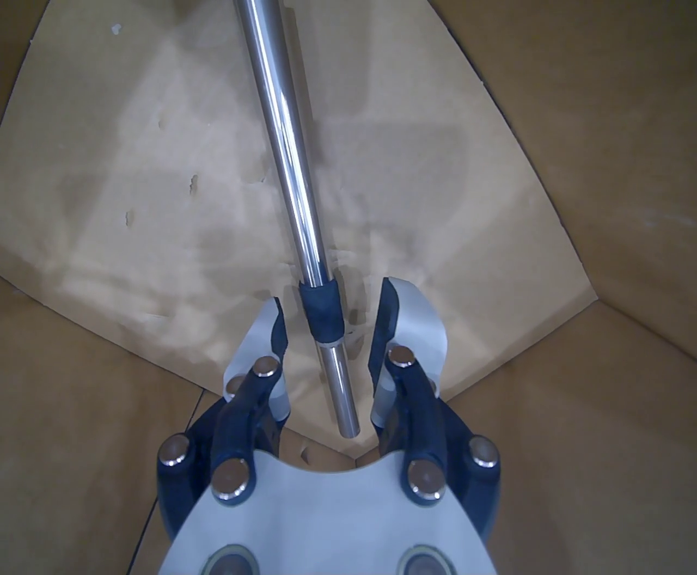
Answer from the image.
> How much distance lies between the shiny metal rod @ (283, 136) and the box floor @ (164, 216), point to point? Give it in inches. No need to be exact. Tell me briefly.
Just about 3 inches.
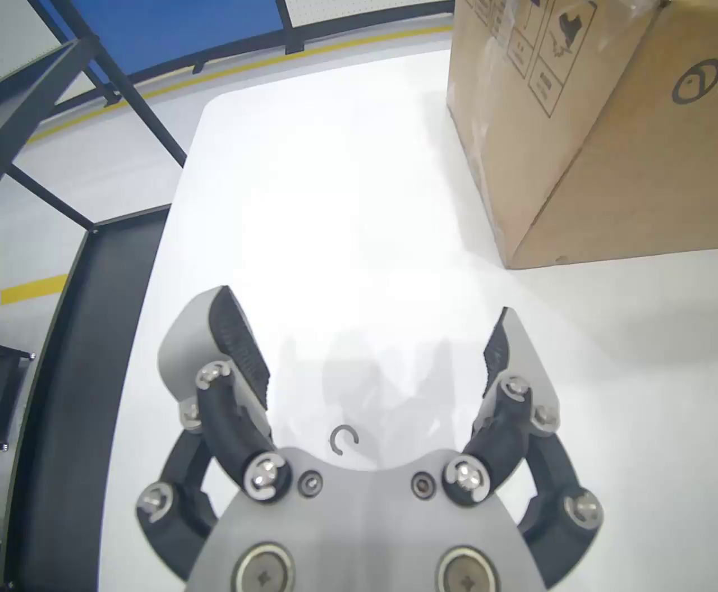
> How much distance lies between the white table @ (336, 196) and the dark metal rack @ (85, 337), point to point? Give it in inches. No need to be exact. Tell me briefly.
Just about 23 inches.
